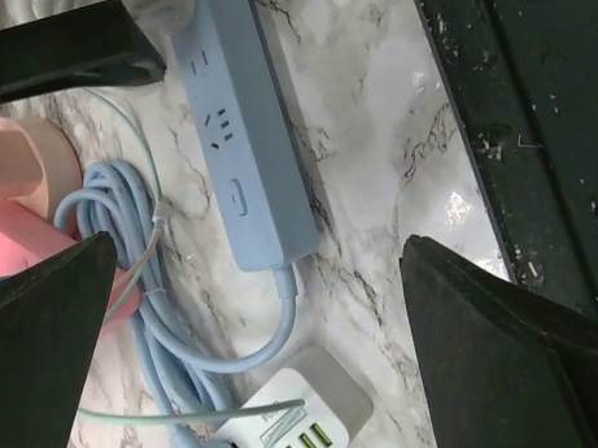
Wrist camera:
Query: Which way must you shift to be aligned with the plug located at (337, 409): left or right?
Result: right
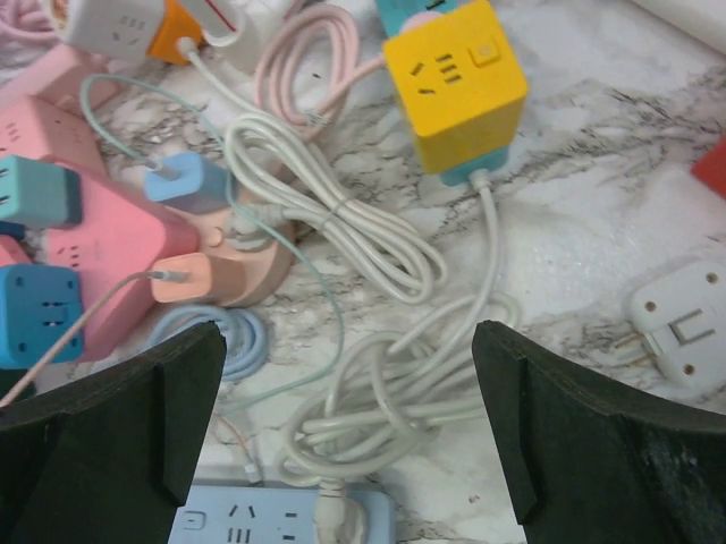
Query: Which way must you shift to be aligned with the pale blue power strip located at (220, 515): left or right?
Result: left
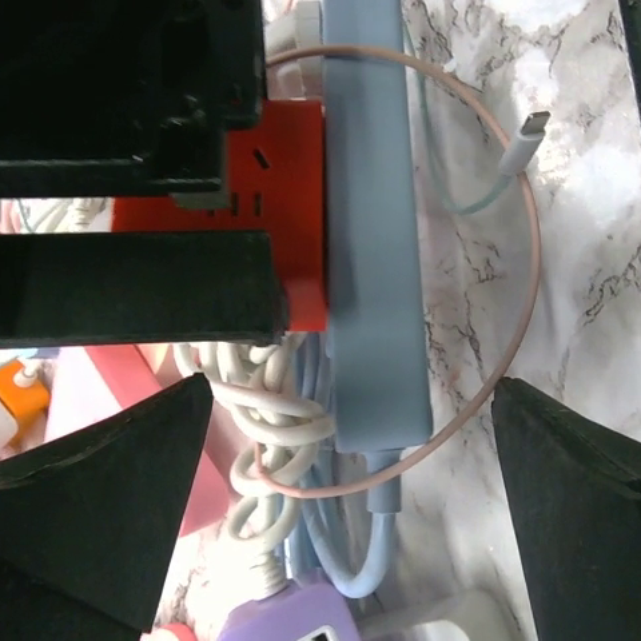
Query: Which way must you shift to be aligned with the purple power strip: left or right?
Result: left
